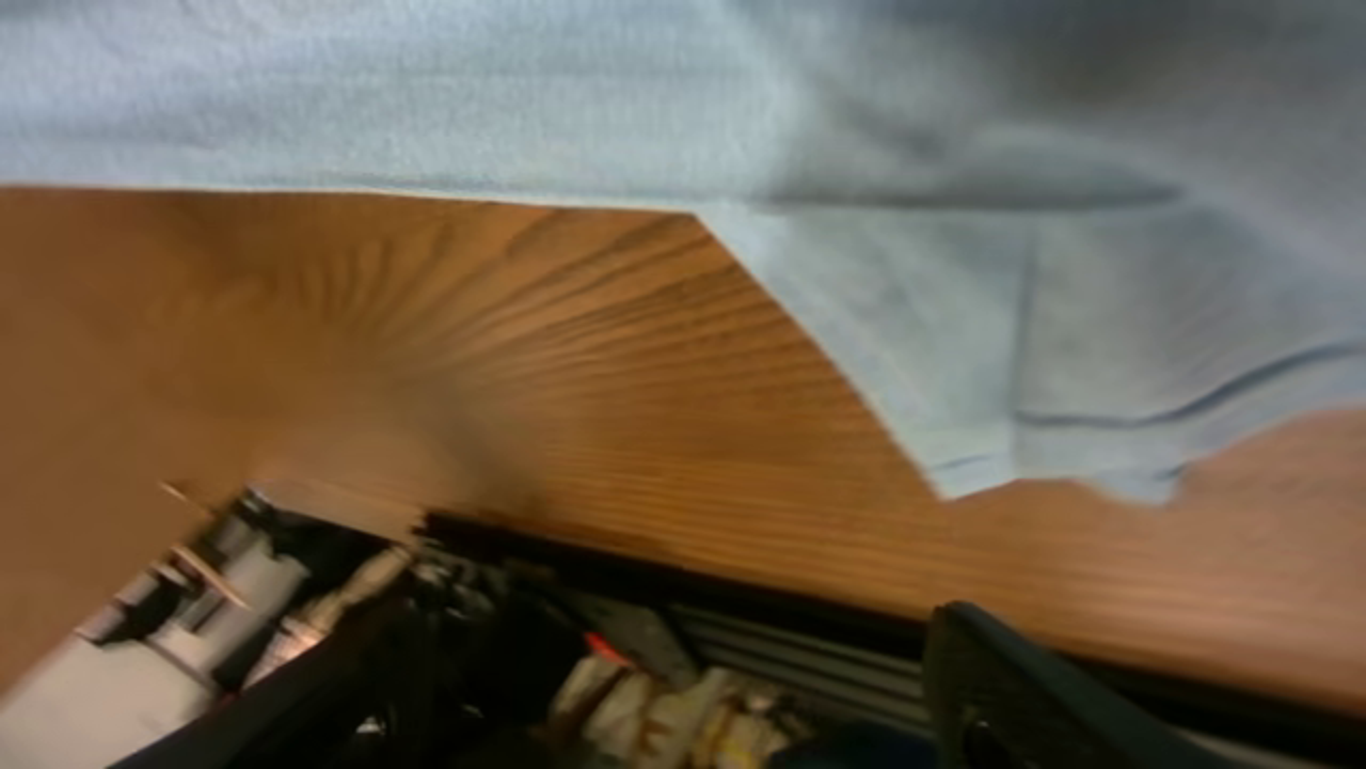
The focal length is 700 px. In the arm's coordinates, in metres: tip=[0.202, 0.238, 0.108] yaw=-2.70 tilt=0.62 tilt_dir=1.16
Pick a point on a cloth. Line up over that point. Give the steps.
Cloth: at (1031, 189)
Spot straight below the gripper: (913, 208)
Gap right in the picture ≈ 0.023 m
Gap up in the picture ≈ 0.012 m
Picture right, in the arm's axes = (cos(yaw), sin(yaw)) = (cos(-2.70), sin(-2.70)) = (-0.904, -0.427)
Picture up, in the arm's axes = (-sin(yaw), cos(yaw)) = (0.427, -0.904)
Move = gap right · picture right + gap up · picture up = 0.023 · (-0.904, -0.427) + 0.012 · (0.427, -0.904) = (-0.016, -0.021) m
Goal = tip + move = (0.202, 0.238) + (-0.016, -0.021) = (0.186, 0.217) m
Distance to move = √((-0.016)² + (-0.021)²) = 0.026 m
Already lined up (within 0.02 m)? 0.026 ≥ 0.02, so no
